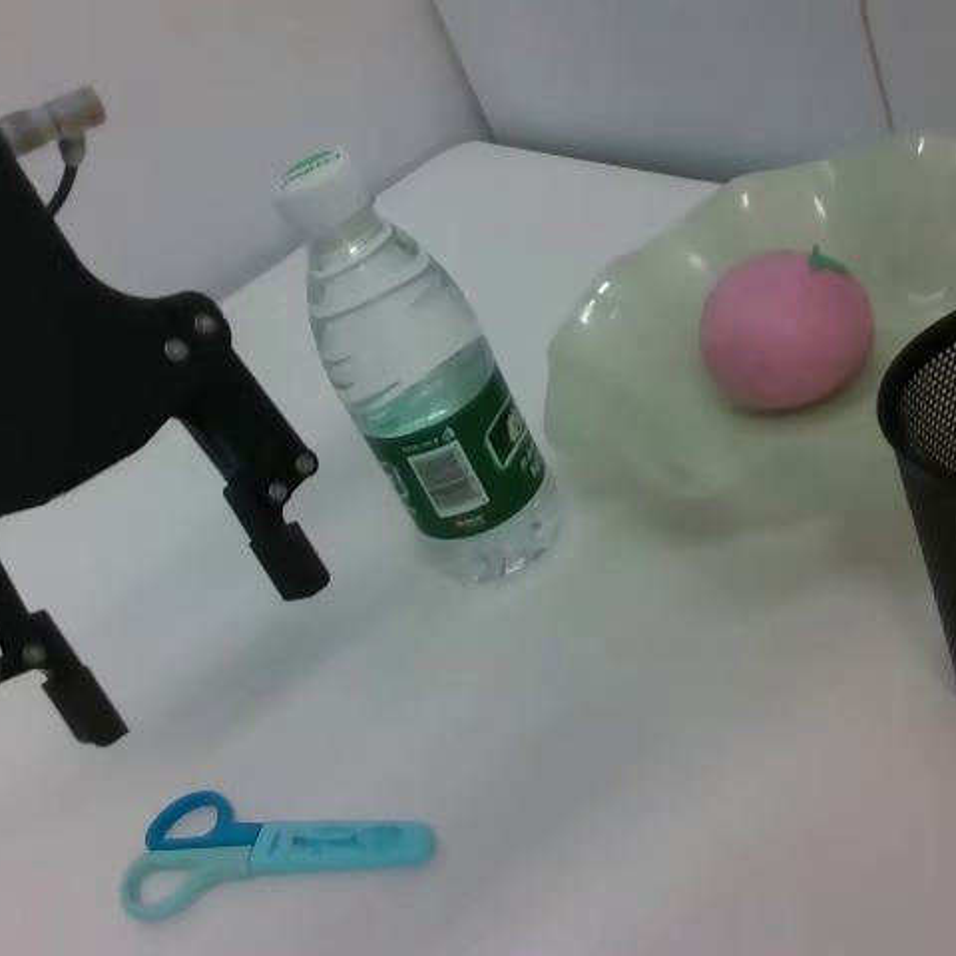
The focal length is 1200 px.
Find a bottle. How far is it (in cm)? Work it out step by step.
Position in the image: (403, 349)
Edges: (297, 163), (526, 565)
Span in pixels = sqrt((526 - 297)^2 + (565 - 163)^2) = 463 px
True span ≈ 17.9 cm
Depth = focal length * true span / span in pixels = 1200 * 17.9 / 463 = 46.4 cm
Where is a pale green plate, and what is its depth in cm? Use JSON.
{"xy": [939, 220], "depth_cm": 49.4}
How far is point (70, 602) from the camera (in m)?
0.624
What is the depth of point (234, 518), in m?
0.620
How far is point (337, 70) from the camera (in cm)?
86.5
